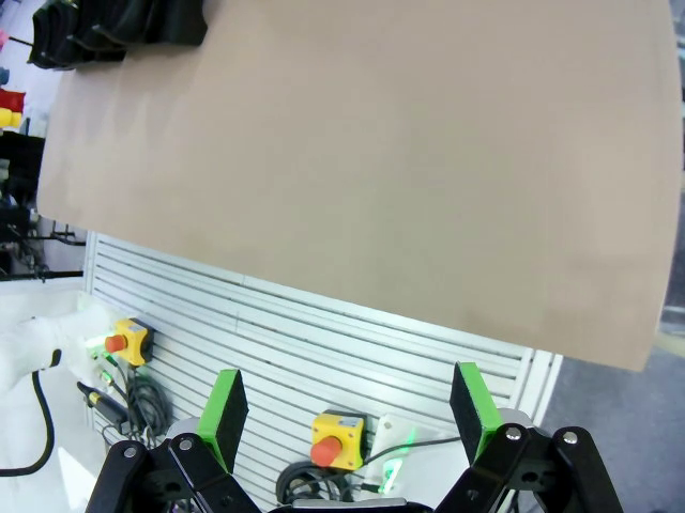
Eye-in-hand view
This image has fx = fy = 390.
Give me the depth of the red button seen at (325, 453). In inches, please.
20.3 in

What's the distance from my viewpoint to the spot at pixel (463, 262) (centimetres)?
40.5 cm

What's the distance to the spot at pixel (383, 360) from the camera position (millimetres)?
584 mm

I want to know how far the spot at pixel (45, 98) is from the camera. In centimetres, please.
222.2 cm

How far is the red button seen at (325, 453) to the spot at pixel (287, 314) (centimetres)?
23.8 cm

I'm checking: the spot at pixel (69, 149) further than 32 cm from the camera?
yes

